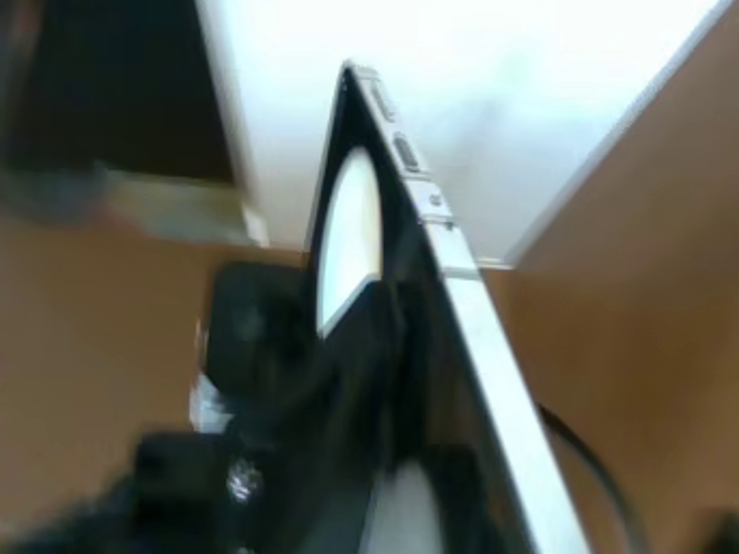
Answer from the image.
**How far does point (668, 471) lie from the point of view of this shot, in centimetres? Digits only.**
48.3

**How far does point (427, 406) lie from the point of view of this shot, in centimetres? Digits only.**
11.7

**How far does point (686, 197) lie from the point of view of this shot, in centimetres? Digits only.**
50.4

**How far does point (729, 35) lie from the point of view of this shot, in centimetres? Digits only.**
46.5

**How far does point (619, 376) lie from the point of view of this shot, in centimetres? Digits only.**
58.3

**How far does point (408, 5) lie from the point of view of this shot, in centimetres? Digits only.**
52.7

